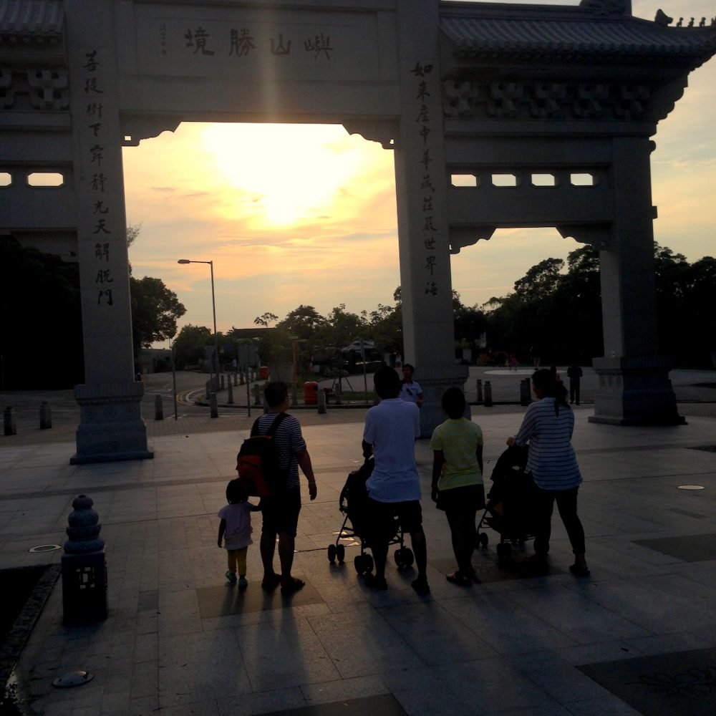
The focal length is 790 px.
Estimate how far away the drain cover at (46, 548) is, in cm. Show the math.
Endpoints: (28, 550), (61, 546)
True span ≈ 34.5 cm
Span in the image = √((61 − 28)² + (550 − 546)²) = 33 px
Distance from the camera = focal length × true span ÷ span in the image = 790 × 34.5 ÷ 33 = 825.9 cm
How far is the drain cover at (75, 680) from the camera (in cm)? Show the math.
Endpoints: (52, 683), (93, 676)
True span ≈ 25.6 cm
Span in the image = √((93 − 52)² + (683 − 676)²) = 42 px
Distance from the camera = focal length × true span ÷ span in the image = 790 × 25.6 ÷ 42 = 481.5 cm
